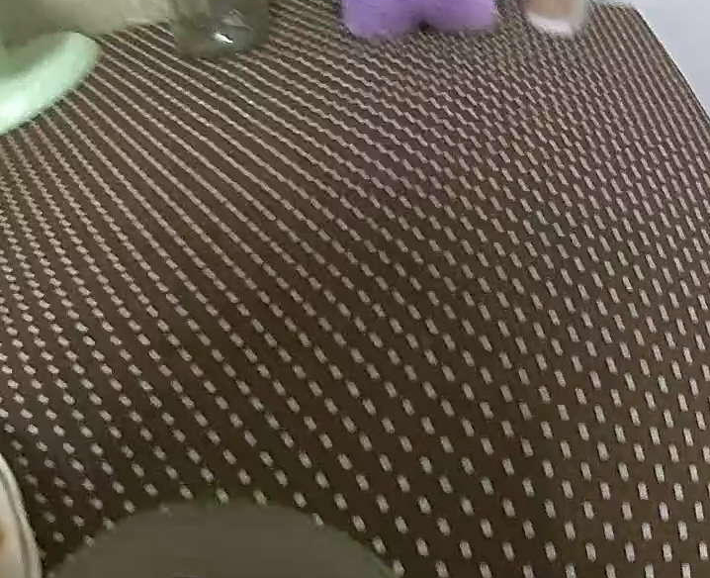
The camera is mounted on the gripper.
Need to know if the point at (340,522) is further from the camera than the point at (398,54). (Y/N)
N
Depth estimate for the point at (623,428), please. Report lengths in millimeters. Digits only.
235
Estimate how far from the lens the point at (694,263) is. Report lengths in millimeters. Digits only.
292
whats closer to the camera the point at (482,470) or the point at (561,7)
point at (482,470)
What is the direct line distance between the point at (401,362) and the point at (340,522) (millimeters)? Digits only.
76
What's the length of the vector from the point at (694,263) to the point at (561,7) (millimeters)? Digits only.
264
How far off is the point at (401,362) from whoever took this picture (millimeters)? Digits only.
265
